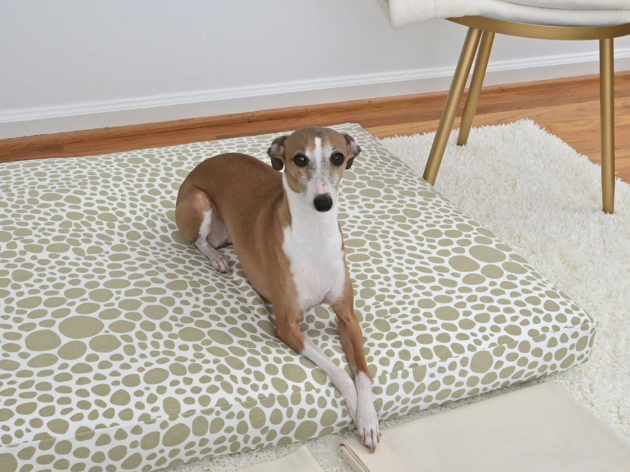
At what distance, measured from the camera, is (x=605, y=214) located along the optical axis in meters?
2.47

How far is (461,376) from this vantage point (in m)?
1.66

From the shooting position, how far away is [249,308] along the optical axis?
1.75 m

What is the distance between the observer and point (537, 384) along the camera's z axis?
5.77ft

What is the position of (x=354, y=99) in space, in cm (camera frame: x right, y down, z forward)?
(17, -58, 331)

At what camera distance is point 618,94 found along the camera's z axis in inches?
140

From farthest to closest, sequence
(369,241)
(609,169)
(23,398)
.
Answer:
(609,169)
(369,241)
(23,398)

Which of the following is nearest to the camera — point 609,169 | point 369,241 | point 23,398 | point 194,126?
point 23,398

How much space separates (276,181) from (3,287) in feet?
2.18

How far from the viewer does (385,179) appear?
2.26m

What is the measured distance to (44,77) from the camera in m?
2.72

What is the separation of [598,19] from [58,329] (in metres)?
1.58

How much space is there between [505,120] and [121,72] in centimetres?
153

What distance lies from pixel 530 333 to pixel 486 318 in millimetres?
96

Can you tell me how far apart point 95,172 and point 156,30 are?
83 centimetres

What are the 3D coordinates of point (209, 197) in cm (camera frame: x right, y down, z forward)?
(-26, -9, 189)

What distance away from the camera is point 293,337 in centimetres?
161

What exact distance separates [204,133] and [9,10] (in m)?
0.83

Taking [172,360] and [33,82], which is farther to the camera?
[33,82]

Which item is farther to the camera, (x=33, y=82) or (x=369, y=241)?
(x=33, y=82)

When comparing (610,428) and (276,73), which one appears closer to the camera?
(610,428)

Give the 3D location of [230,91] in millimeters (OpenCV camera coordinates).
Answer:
(-334, -573, 3055)

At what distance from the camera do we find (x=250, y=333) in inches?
65.4
